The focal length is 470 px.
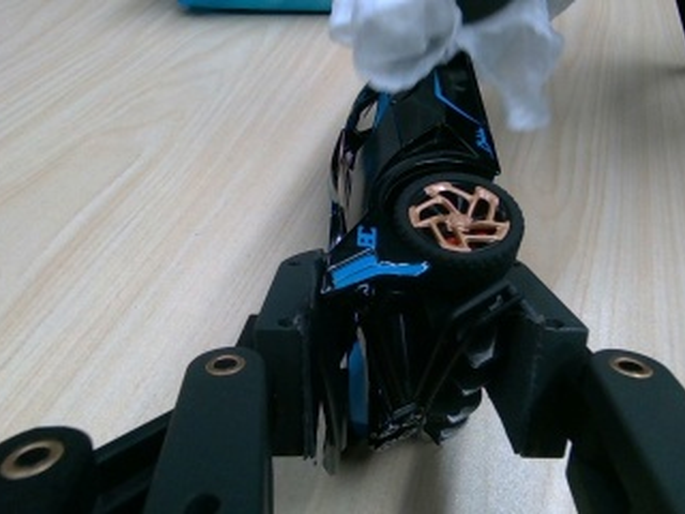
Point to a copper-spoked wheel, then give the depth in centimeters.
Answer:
(459, 215), 6.8 centimeters

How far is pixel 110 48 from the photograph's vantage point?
0.249 meters

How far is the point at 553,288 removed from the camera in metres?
0.149

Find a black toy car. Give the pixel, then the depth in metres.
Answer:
(418,161), 0.078 metres

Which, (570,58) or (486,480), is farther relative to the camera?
(570,58)

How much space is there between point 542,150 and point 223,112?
14.1 centimetres

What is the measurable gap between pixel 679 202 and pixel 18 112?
0.281 metres

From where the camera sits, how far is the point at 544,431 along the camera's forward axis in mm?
73

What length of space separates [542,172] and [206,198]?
0.437 ft

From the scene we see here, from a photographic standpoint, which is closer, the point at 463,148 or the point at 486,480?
the point at 463,148

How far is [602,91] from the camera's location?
0.227 metres

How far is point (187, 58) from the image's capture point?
242mm

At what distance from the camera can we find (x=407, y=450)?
0.116 m

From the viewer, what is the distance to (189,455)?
2.03 inches

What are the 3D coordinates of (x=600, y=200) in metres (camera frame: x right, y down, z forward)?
(0.100, -0.022, 0.176)

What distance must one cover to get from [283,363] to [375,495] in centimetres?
5.9

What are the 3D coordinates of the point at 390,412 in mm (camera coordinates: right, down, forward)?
(8, 26, 79)

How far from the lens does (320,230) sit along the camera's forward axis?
0.165 meters

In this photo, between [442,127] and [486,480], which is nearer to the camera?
[442,127]
